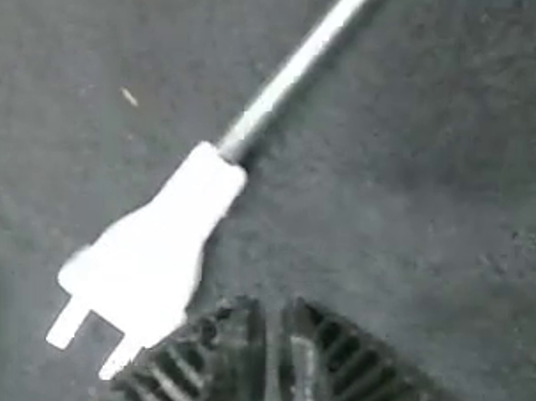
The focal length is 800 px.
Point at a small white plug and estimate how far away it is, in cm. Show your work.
Pixel: (135, 278)
Endpoints: (116, 223), (188, 303)
Span in the image = √((188 − 116)² + (303 − 223)²) = 108 px
Actual span ≈ 2.2 cm
Distance from the camera = focal length × actual span ÷ span in the image = 800 × 2.2 ÷ 108 = 16.3 cm
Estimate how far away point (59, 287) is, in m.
0.175
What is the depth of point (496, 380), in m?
0.162
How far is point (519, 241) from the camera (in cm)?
15.1
